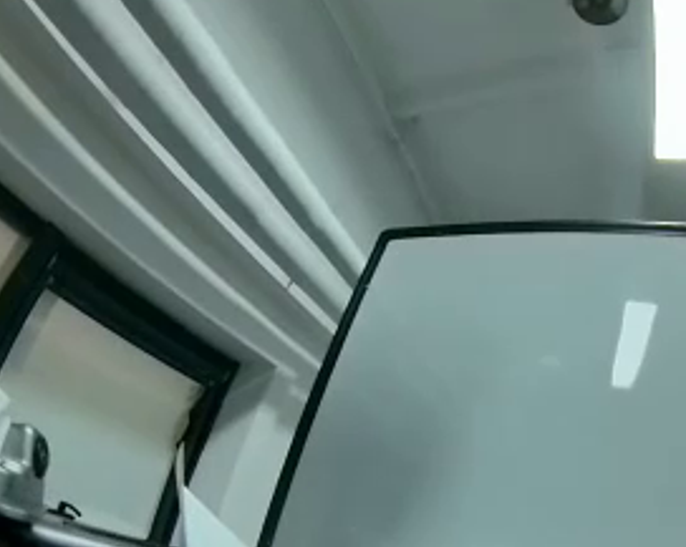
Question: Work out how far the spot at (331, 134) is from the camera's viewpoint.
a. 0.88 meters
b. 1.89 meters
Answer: b

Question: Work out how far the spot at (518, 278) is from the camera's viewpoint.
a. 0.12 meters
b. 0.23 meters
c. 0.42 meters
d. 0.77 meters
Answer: c

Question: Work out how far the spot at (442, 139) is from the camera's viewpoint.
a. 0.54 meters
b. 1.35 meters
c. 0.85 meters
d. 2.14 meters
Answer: d

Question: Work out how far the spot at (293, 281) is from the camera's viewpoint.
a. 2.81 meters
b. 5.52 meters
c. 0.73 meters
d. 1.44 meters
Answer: d

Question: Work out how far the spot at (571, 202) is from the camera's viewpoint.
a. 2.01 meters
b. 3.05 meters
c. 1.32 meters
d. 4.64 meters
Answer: a

